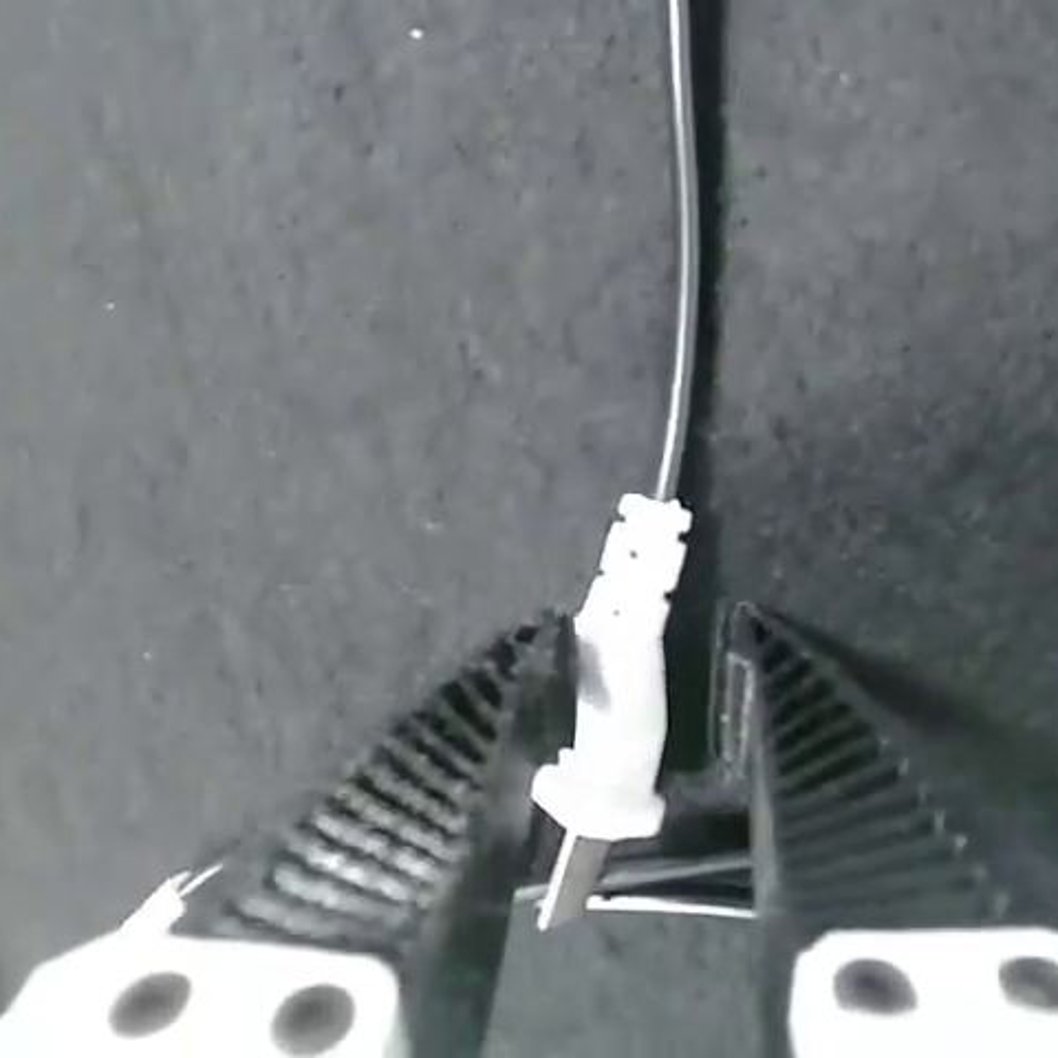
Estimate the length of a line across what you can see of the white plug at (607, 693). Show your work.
Actual span ≈ 5.3 cm
Opposite edges: (590, 893), (626, 493)
Span in the image = √((626 − 590)² + (893 − 493)²) = 402 px
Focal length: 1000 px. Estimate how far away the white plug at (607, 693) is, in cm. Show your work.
Depth = focal length × actual span / span in the image = 1000 × 5.3 / 402 = 13.2 cm
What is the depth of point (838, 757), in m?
0.10
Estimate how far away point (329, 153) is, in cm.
13.4
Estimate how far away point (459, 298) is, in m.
0.13
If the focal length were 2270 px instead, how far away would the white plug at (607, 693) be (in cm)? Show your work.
Depth = focal length × actual span / span in the image = 2270 × 5.3 / 402 = 29.9 cm
